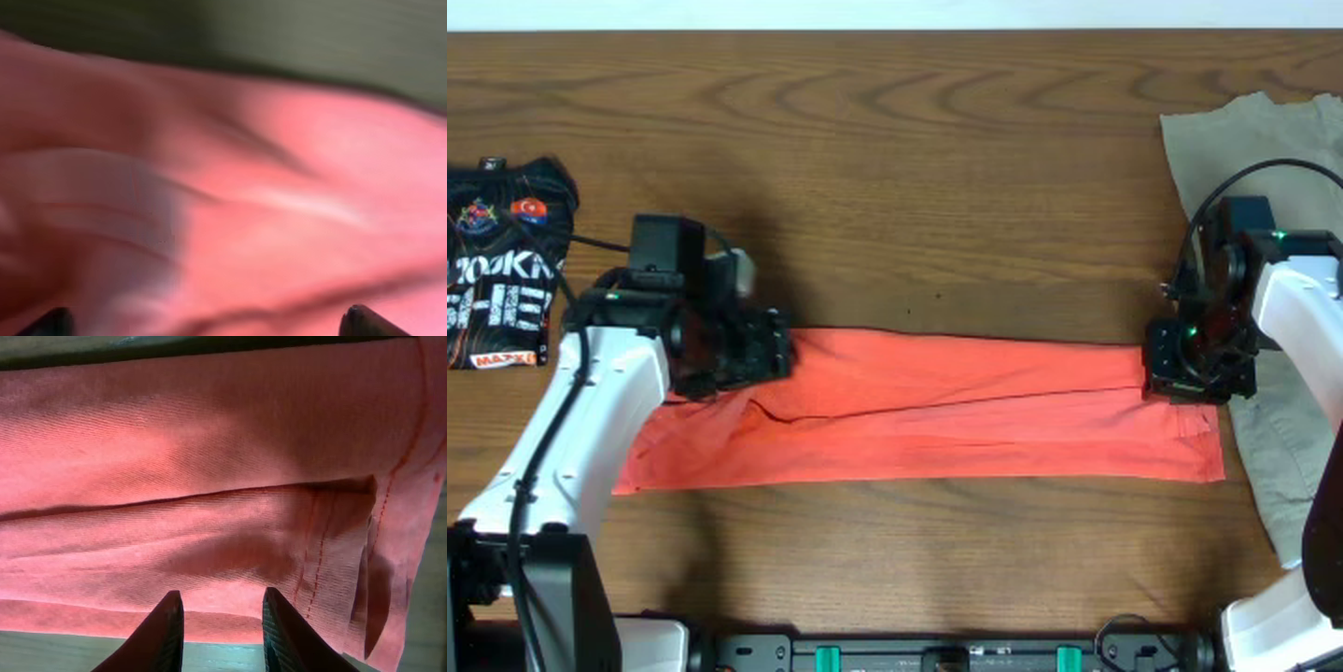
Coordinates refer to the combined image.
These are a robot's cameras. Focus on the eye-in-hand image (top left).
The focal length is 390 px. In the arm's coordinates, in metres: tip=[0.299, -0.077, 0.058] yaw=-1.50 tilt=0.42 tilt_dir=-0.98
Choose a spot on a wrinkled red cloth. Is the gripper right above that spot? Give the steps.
Wrinkled red cloth: at (363, 178)
Spot straight below the gripper: (145, 234)
Offset right in the picture ≈ 0.109 m
Offset up in the picture ≈ 0.014 m
Picture right, in the arm's axes = (cos(yaw), sin(yaw)) = (cos(-1.50), sin(-1.50)) = (0.071, -0.997)
Picture up, in the arm's axes = (-sin(yaw), cos(yaw)) = (0.997, 0.071)
Move = offset right * picture right + offset up * picture up = 0.109 * (0.071, -0.997) + 0.014 * (0.997, 0.071) = (0.022, -0.108) m
New position = tip + move = (0.299, -0.077) + (0.022, -0.108) = (0.321, -0.185) m
Length of the move = sqrt(0.022^2 + (-0.108)^2) = 0.110 m
Lined up (within 0.02 m)? 0.110 >= 0.02, so no
